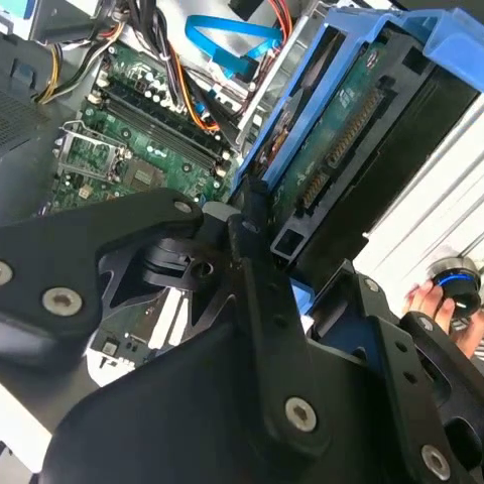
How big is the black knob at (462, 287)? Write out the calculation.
Actual size ≈ 7.4 cm
Edge pixels: (443, 258), (477, 310)
Size in pixels = √((477 - 443)² + (310 - 258)²) = 62 px
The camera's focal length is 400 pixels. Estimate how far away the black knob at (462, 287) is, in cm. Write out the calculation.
Distance from the camera = focal length × actual size / size in pixels = 400 × 7.4 / 62 = 47.7 cm
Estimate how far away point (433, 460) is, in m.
0.066
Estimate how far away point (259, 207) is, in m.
0.137
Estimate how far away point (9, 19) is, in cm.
25.3
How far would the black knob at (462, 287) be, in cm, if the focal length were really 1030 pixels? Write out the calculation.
Distance from the camera = focal length × actual size / size in pixels = 1030 × 7.4 / 62 = 122.9 cm
